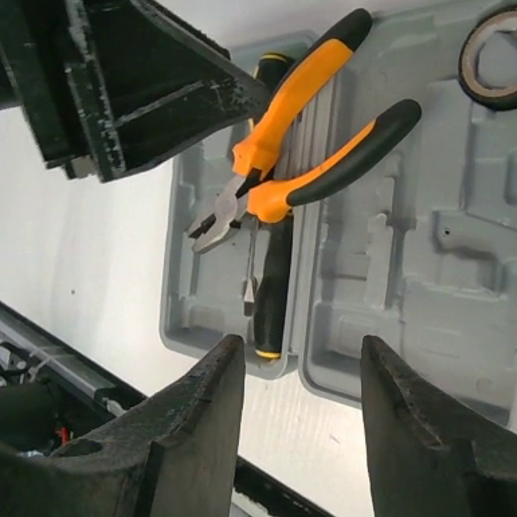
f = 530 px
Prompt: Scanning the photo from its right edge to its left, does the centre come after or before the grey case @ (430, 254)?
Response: after

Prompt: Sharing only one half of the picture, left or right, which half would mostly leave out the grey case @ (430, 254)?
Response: left

